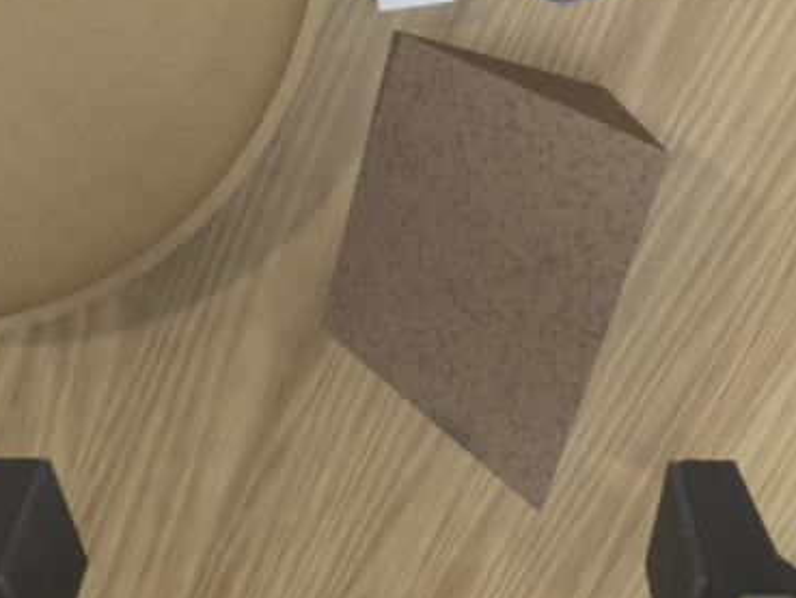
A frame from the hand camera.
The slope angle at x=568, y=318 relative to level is 51°.
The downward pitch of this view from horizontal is 68°.
